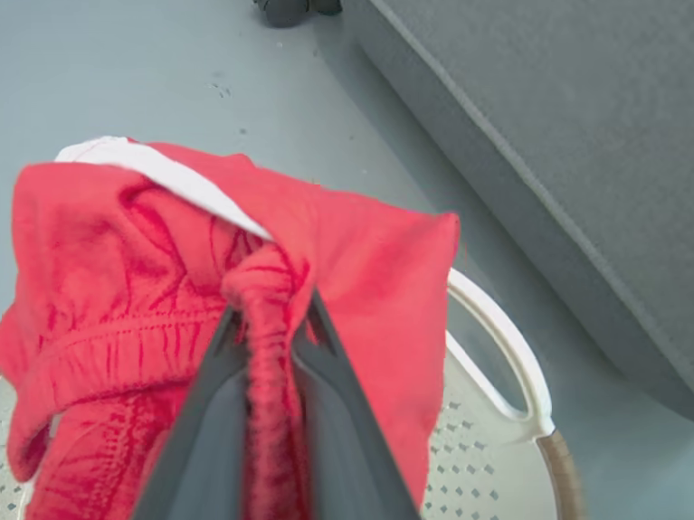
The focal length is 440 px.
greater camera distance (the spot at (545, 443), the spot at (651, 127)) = spot at (651, 127)
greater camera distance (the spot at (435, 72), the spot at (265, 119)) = spot at (265, 119)
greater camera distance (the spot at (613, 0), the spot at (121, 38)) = spot at (121, 38)
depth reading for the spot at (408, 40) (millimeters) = 420
